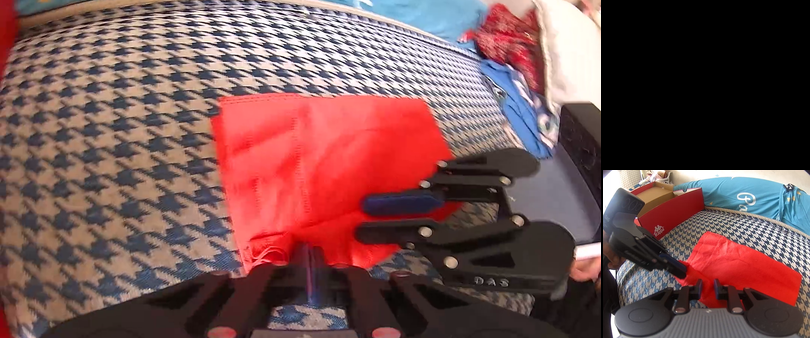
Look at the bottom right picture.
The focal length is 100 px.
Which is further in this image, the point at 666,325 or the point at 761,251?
the point at 761,251

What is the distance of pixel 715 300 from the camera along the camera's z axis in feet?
0.45

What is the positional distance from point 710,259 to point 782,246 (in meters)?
0.20

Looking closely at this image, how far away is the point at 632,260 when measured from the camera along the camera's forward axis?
0.09 metres

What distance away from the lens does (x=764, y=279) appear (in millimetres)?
134

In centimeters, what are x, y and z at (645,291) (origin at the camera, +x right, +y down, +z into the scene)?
(-14.5, 7.4, 17.5)

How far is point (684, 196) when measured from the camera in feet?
1.05

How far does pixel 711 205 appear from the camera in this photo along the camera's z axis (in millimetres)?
423

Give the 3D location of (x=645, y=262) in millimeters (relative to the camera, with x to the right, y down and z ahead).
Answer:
(-85, 5, 108)

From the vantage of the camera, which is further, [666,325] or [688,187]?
[688,187]

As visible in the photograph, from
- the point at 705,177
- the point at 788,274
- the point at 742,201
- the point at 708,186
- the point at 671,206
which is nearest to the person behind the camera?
the point at 788,274

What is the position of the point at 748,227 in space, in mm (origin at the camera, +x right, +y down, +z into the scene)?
(126, -101, 275)

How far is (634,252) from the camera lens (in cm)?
9.4

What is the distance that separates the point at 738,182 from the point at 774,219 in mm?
213

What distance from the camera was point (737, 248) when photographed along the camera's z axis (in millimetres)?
167

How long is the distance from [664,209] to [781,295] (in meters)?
0.39

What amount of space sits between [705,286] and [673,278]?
0.09 meters

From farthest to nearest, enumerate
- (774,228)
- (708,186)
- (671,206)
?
(708,186)
(671,206)
(774,228)

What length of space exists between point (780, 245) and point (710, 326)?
25.9cm

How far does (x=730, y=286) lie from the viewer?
10.0 centimetres

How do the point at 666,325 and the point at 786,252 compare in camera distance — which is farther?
the point at 786,252

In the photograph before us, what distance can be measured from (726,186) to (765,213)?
21.0cm

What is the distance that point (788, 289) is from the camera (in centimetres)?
10.8
